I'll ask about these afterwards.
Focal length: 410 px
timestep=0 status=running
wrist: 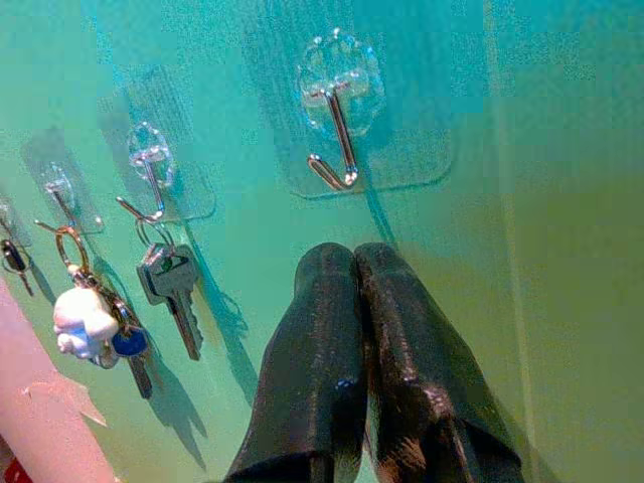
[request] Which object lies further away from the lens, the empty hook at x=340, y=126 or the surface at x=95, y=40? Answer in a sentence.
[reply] Comparing the empty hook at x=340, y=126 with the surface at x=95, y=40, the object at greater depth is the surface at x=95, y=40.
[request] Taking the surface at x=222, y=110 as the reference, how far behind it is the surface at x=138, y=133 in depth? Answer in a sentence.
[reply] Relative to the camera, the surface at x=138, y=133 is deeper than the surface at x=222, y=110 by 2.8 centimeters.
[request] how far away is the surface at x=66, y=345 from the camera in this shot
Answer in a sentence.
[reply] The surface at x=66, y=345 lies at roughly 20.9 centimeters from the camera.
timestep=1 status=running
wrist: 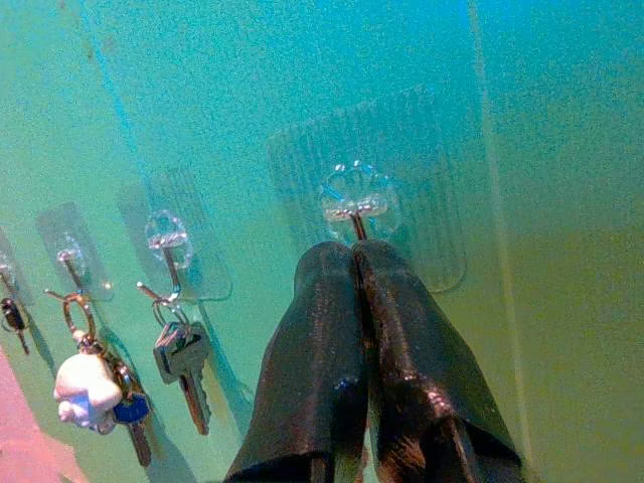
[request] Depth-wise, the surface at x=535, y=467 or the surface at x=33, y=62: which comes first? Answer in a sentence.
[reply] Of the surface at x=33, y=62 and the surface at x=535, y=467, the one nearer the lens is the surface at x=535, y=467.
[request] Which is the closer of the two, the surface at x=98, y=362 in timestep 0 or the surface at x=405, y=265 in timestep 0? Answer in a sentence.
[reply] Checking the surface at x=98, y=362 in timestep 0 against the surface at x=405, y=265 in timestep 0, the one with less depth is the surface at x=405, y=265 in timestep 0.
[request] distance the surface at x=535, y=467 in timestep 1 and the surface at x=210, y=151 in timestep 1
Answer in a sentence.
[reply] The direct distance between the surface at x=535, y=467 in timestep 1 and the surface at x=210, y=151 in timestep 1 works out to 13.9 centimeters.
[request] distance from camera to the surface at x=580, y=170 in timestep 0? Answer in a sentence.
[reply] In camera coordinates, the surface at x=580, y=170 in timestep 0 has a depth of 8.1 centimeters.
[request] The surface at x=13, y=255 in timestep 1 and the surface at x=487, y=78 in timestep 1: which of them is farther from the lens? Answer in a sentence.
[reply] Between the surface at x=13, y=255 in timestep 1 and the surface at x=487, y=78 in timestep 1, the more distant from the lens is the surface at x=13, y=255 in timestep 1.
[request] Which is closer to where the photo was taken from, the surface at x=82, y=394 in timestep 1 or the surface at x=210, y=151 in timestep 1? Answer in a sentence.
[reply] From the camera's viewpoint, the closer of the surface at x=82, y=394 in timestep 1 and the surface at x=210, y=151 in timestep 1 is the surface at x=210, y=151 in timestep 1.
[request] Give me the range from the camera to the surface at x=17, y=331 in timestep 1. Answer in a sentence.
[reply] The depth of the surface at x=17, y=331 in timestep 1 is 28.2 centimeters.
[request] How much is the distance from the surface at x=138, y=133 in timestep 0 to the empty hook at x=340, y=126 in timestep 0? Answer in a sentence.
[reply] distance from the surface at x=138, y=133 in timestep 0 to the empty hook at x=340, y=126 in timestep 0 is roughly 9.0 centimeters
